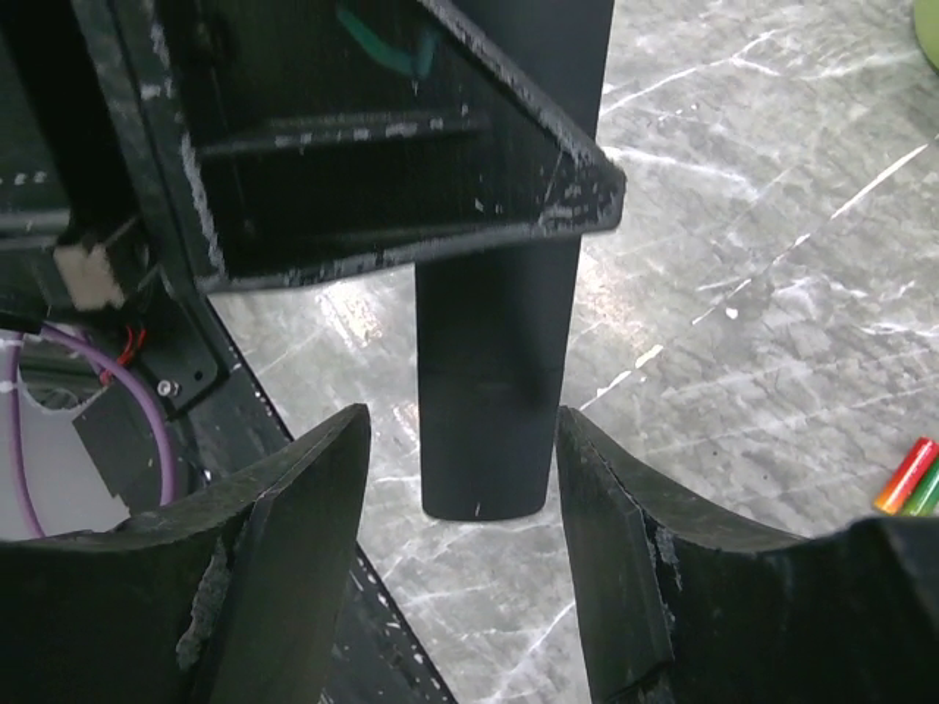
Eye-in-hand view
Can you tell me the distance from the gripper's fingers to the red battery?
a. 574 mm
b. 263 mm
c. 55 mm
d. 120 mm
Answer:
b
